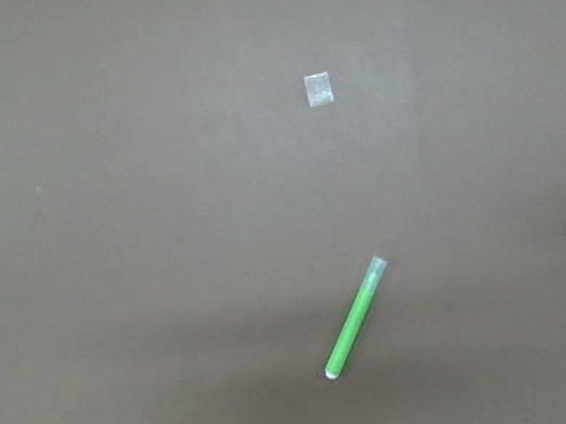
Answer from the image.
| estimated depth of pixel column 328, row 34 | 55.9 cm |
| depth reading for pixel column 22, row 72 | 58.3 cm |
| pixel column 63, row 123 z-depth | 58.3 cm |
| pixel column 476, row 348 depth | 56.4 cm |
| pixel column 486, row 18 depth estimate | 54.7 cm |
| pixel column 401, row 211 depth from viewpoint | 56.2 cm |
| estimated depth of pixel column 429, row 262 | 56.3 cm |
